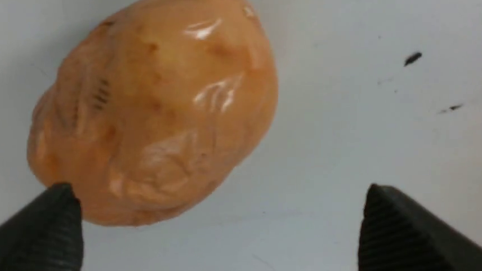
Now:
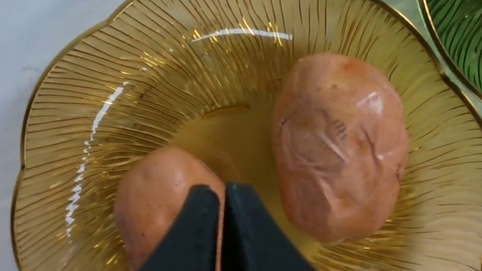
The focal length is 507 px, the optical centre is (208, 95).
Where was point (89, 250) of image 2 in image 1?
out of view
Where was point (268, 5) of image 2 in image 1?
out of view
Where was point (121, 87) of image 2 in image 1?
out of view
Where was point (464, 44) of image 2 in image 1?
out of view
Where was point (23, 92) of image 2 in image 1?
out of view
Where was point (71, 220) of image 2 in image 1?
out of view
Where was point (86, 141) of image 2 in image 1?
out of view
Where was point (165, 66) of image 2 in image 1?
out of view
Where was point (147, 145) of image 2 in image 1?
out of view
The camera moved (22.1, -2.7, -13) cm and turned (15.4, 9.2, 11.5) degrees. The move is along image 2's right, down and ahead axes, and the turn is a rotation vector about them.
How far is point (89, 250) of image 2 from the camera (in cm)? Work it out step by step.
In image 1: out of view, so can't triangulate
Depth by eye ≈ 29.0 cm
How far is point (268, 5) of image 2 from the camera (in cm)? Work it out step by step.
In image 1: out of view, so can't triangulate
Depth by eye ≈ 26.5 cm
